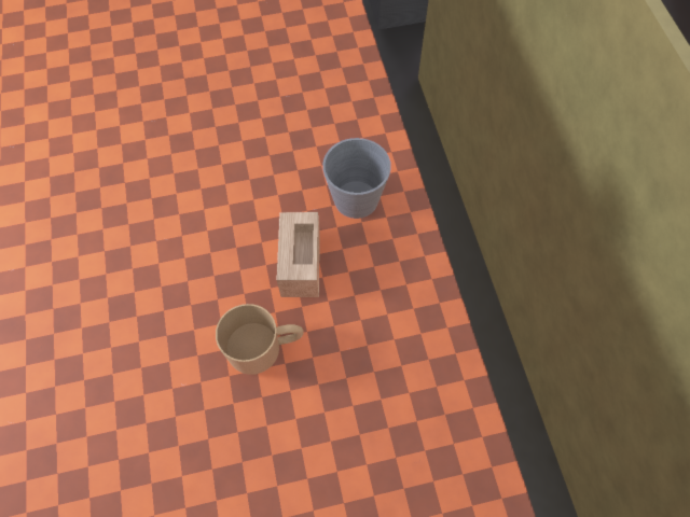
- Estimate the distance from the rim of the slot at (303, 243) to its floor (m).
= 0.023
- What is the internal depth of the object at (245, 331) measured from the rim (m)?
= 0.054
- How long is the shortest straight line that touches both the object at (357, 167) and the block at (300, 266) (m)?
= 0.033
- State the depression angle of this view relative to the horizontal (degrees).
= 64
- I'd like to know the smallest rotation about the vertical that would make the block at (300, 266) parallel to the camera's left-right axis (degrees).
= 90
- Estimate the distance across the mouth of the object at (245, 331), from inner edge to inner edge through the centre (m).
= 0.068
